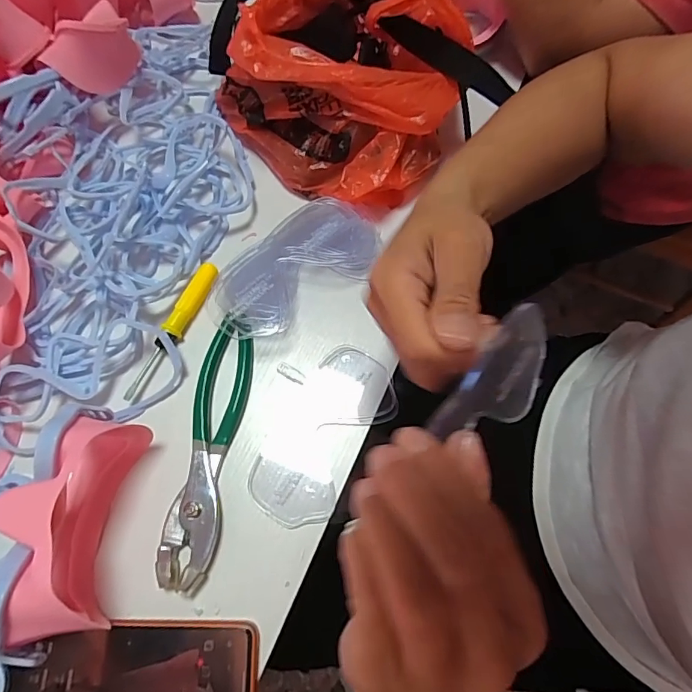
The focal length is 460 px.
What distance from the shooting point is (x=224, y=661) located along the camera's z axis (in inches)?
11.71

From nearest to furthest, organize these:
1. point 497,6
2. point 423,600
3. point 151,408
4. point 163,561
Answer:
point 423,600, point 163,561, point 151,408, point 497,6

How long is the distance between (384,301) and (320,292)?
18.3cm

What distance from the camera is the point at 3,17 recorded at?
0.386 m

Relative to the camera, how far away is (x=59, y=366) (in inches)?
13.95

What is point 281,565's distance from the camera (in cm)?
32.9

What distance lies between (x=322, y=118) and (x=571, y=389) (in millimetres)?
327

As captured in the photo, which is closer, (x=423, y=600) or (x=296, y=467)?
(x=423, y=600)

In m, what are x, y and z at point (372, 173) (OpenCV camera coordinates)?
(0.020, -0.149, 0.389)

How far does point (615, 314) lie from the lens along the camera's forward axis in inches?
46.86

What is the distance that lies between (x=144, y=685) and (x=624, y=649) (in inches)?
13.37

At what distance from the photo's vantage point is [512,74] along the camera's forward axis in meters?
0.494

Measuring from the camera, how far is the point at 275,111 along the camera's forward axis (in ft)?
1.325

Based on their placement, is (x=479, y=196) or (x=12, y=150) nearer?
(x=479, y=196)

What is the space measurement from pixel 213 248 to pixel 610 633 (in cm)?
43.8

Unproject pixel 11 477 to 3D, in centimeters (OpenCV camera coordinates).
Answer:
(-25.0, 9.7, 33.0)

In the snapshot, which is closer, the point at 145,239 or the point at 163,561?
the point at 163,561

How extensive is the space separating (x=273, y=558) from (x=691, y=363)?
28.2 cm

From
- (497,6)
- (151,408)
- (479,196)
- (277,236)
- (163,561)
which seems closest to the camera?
(479,196)

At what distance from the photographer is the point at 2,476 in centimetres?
33.3

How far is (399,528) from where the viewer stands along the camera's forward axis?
15.7 centimetres

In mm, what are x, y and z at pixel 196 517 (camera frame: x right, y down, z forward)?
(-106, 118, 322)

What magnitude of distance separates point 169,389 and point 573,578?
0.349 m
